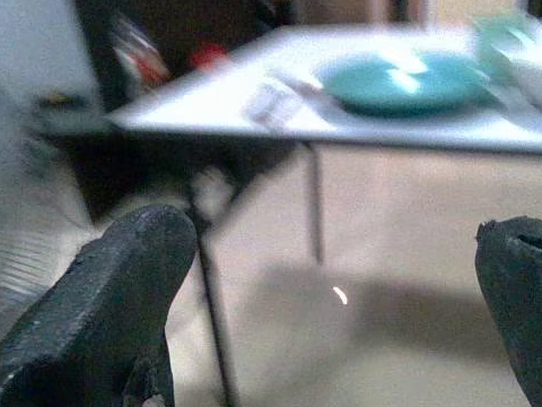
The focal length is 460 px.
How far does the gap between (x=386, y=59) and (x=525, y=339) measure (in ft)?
2.01

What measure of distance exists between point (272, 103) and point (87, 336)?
21.56 inches

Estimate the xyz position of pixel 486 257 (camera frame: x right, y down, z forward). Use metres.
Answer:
(0.044, 0.011, 0.092)

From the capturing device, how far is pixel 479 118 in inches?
19.09

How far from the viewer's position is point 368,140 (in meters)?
0.49

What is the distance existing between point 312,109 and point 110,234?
495mm

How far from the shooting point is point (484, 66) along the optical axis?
56.7 cm

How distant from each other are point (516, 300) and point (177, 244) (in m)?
0.07

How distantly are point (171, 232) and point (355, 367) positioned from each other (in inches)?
36.91

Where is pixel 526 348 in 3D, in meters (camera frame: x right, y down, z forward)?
(0.045, 0.026, 0.079)

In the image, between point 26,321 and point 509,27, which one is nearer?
point 26,321

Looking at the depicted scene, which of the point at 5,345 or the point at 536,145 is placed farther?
the point at 536,145

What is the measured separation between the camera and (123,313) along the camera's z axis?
0.07m

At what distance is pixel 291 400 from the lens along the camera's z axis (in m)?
0.91

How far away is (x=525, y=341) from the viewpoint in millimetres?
79

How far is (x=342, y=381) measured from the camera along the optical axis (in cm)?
92.9

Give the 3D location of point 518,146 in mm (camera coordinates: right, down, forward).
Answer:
(242, -56, 433)

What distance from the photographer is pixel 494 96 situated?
20.54 inches

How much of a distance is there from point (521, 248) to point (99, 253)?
7.2 cm

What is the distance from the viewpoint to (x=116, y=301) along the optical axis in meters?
0.07

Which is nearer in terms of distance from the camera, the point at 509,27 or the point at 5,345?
the point at 5,345
